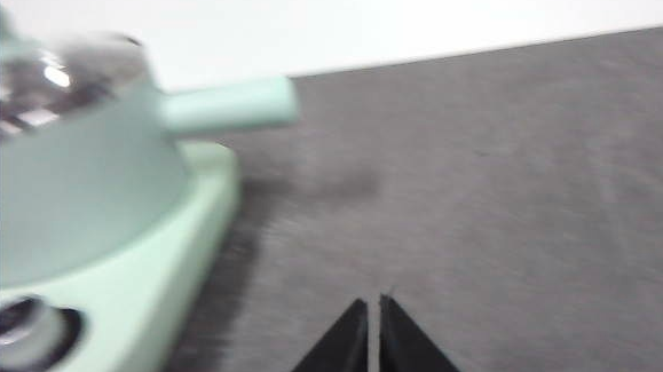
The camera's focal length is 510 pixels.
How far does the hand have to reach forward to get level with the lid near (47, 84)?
18.3 centimetres.

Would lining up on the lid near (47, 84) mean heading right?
No.

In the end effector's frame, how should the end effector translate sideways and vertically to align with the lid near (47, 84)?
17.8 centimetres left and 2.4 centimetres up.

